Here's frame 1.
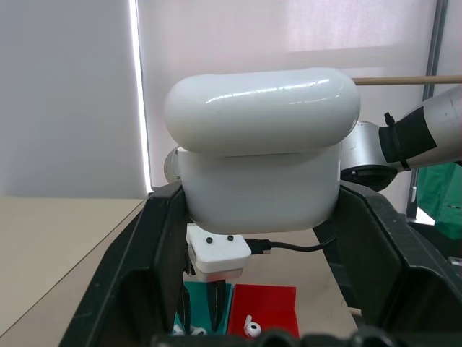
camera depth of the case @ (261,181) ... 0.09 m.
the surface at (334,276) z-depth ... 0.39 m.
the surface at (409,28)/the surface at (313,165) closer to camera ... The surface at (313,165).
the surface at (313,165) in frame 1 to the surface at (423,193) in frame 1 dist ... 1.04 m.
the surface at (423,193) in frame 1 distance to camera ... 0.93 m.
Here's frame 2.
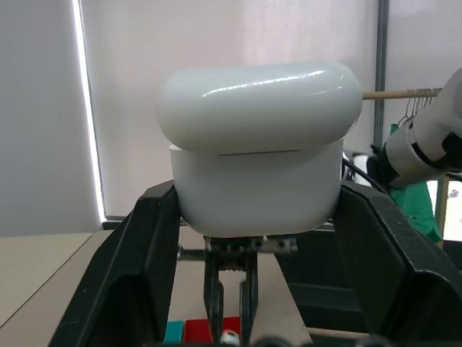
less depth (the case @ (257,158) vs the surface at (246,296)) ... The case @ (257,158).
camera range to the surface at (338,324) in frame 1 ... 0.31 m.
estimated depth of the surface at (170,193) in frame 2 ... 0.09 m.
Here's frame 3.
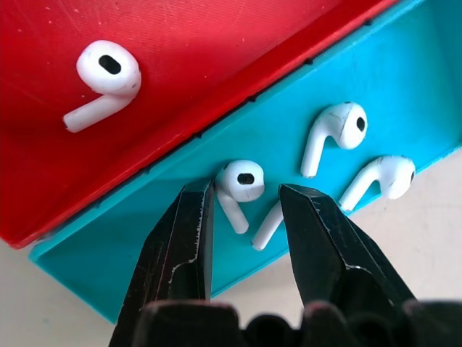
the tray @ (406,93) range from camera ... 0.11 m.
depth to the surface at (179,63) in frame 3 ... 0.09 m.
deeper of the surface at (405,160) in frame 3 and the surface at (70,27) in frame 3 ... The surface at (405,160) in frame 3.
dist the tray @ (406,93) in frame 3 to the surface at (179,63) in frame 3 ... 0.08 m.
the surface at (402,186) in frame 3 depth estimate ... 0.11 m.
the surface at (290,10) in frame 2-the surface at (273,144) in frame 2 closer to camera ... The surface at (273,144) in frame 2.
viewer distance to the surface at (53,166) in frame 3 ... 0.09 m.
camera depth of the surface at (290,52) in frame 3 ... 0.08 m.
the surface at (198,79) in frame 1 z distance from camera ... 0.07 m.
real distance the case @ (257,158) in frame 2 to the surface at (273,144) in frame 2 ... 0.01 m.
